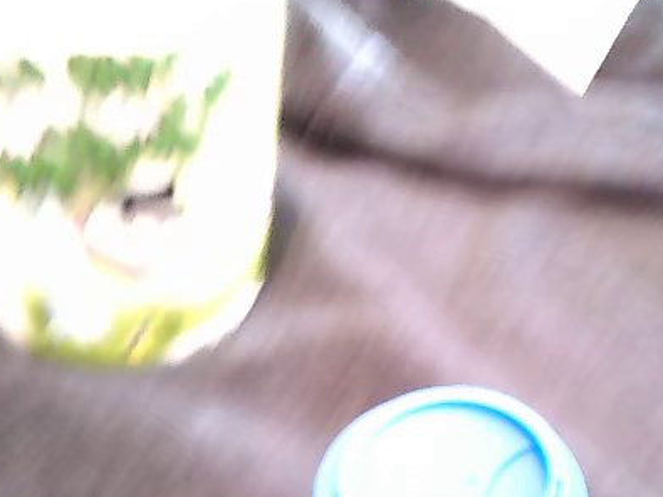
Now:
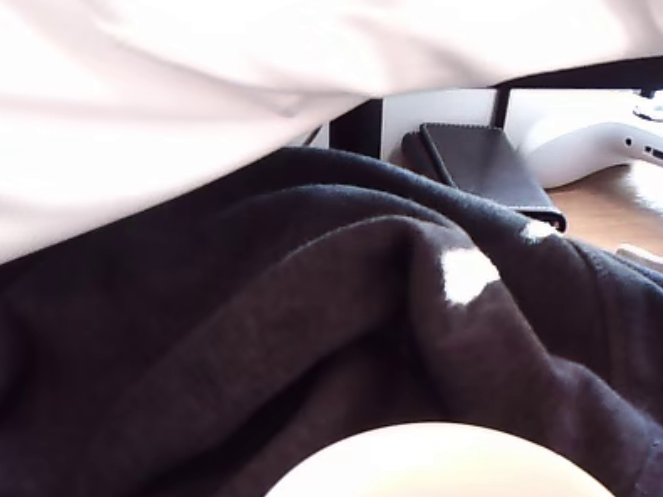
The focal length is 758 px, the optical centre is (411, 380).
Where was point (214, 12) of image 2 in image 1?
out of view
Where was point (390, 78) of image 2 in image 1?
out of view
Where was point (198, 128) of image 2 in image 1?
out of view
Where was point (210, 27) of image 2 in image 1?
out of view
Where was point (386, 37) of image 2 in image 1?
out of view
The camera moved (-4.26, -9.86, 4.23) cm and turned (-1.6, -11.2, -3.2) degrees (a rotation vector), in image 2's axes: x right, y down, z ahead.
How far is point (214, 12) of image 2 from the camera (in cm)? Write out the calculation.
In image 1: out of view, so can't triangulate
Depth by eye ~ 19.9 cm
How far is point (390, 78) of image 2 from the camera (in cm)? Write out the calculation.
In image 1: out of view, so can't triangulate
Depth by eye ~ 21.7 cm
